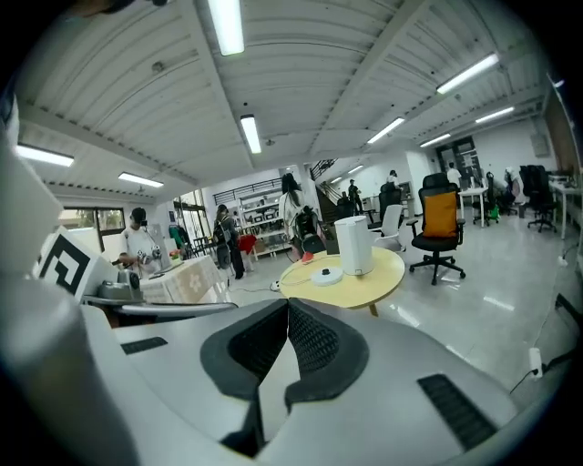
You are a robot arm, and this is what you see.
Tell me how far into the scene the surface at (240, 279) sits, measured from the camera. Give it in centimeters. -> about 255.0 cm
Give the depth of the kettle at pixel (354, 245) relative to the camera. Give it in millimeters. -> about 470 mm
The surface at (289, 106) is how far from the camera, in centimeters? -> about 188.7 cm
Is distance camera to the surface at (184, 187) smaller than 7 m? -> yes
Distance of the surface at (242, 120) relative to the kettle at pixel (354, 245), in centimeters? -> about 216.0 cm
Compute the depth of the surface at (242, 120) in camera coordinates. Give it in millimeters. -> about 1584 mm
